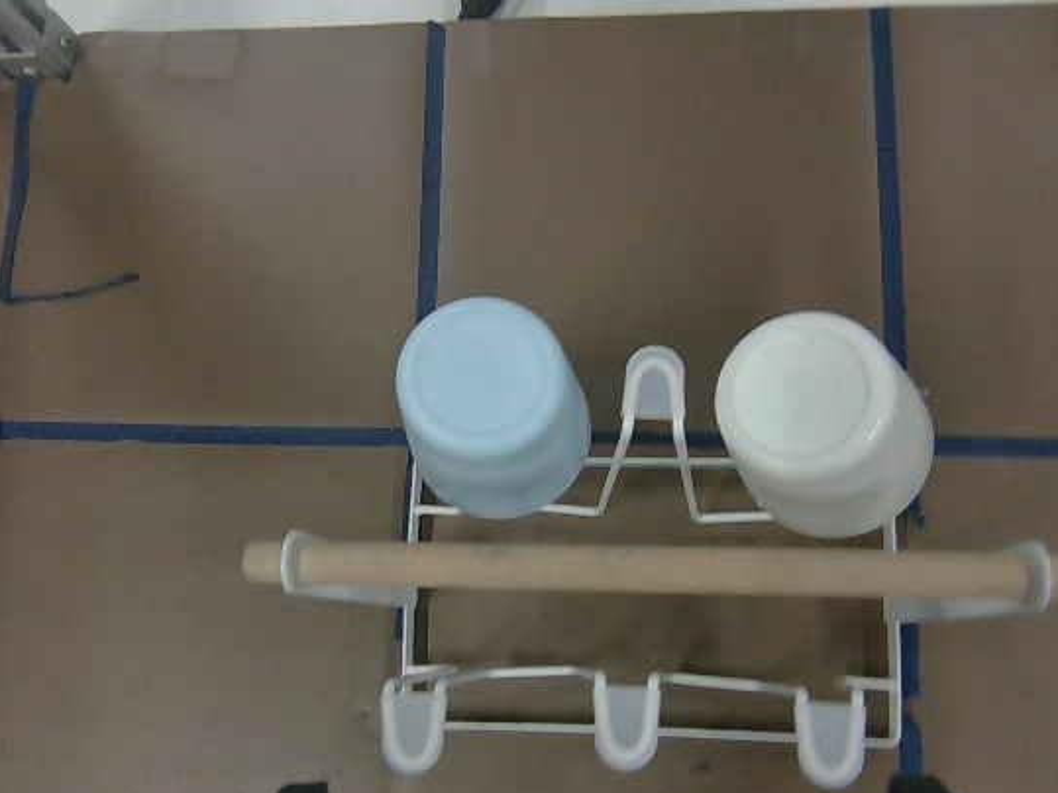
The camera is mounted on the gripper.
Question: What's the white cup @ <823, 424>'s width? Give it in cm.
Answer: 6.3 cm

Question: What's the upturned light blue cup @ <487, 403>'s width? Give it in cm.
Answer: 6.1 cm

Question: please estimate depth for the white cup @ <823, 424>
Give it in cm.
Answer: 29.5 cm

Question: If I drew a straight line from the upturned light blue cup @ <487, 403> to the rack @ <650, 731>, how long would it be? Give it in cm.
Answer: 11.7 cm

